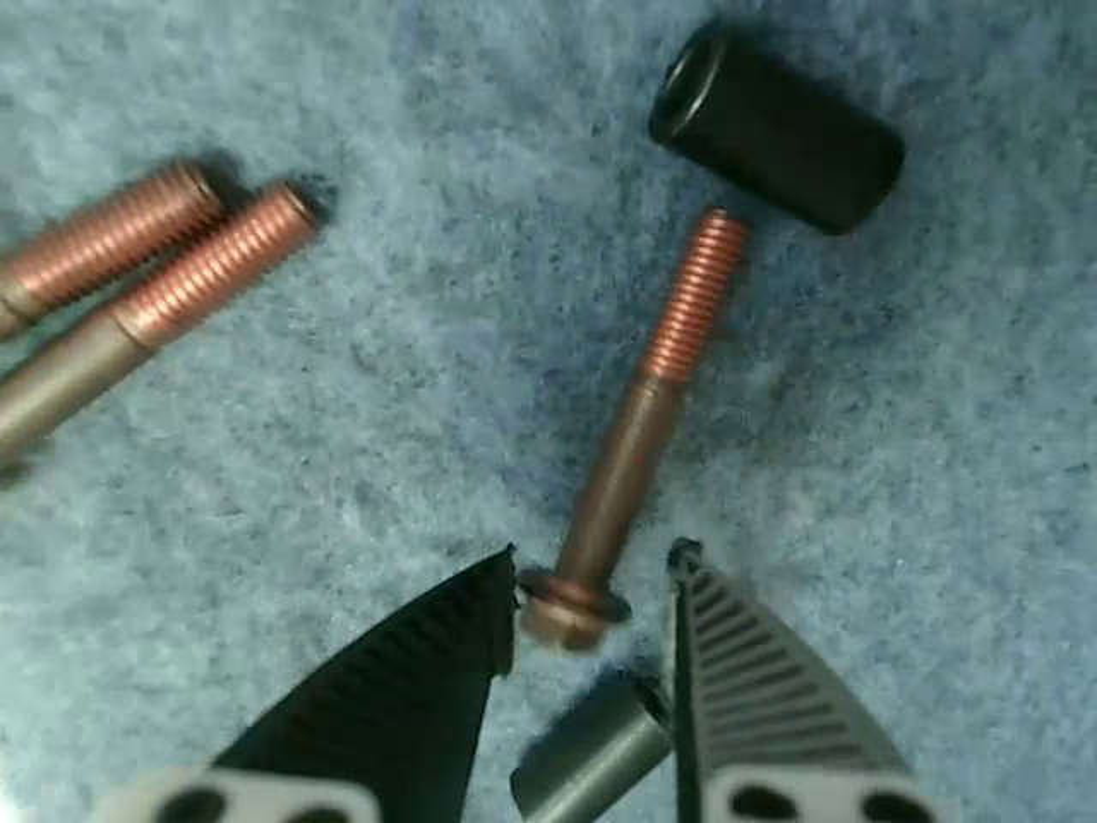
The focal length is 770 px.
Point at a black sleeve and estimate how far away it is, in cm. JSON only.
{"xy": [779, 124], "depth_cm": 10.4}
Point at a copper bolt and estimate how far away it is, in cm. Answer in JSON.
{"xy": [636, 451], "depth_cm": 12.5}
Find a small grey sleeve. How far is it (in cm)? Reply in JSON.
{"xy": [593, 774], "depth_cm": 15.5}
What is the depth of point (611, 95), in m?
0.111
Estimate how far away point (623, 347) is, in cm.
13.0
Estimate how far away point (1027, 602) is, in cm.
18.4
